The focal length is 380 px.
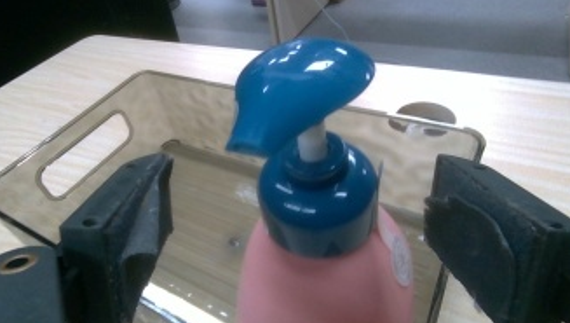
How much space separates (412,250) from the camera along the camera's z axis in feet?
0.803

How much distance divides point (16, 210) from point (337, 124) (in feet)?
0.725

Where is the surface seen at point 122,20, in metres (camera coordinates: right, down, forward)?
(-0.574, -0.500, 1.294)

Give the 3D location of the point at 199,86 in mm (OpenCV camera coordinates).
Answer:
(-66, -58, 288)

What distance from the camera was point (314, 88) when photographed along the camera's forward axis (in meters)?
0.077

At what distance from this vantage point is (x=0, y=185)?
0.231 metres

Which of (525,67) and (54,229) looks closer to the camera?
(54,229)

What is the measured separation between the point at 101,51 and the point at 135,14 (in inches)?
34.83

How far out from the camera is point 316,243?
0.365ft

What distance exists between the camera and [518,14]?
5.689ft

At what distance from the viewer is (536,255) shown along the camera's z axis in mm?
69

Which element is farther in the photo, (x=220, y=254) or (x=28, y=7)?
(x=28, y=7)

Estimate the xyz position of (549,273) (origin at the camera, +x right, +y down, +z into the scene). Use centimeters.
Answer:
(4.6, 1.9, 6.9)

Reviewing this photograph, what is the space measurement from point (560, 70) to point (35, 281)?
1.725 meters

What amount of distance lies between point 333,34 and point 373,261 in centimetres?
184.4

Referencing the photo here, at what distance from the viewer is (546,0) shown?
5.891ft

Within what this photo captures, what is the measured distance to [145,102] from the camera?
31.8 centimetres

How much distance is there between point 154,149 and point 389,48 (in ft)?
5.031

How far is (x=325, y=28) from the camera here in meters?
1.889

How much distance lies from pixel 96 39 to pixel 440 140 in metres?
0.559

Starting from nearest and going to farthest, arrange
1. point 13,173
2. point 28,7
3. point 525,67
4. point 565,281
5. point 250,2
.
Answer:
point 565,281, point 13,173, point 28,7, point 525,67, point 250,2

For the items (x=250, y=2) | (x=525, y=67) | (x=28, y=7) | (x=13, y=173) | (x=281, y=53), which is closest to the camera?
(x=281, y=53)

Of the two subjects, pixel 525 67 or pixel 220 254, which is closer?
pixel 220 254
